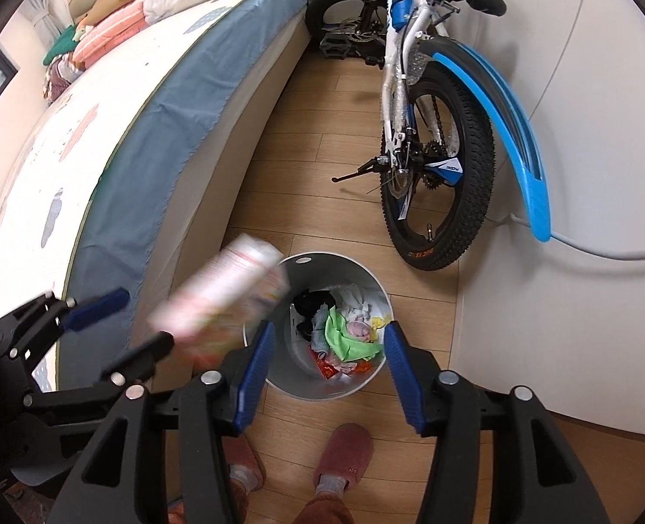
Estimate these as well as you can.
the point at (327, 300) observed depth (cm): 59.4
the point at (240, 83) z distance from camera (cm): 51.3
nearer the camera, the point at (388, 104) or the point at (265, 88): point at (388, 104)
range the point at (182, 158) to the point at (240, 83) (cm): 26.9
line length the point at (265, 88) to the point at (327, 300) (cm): 61.4
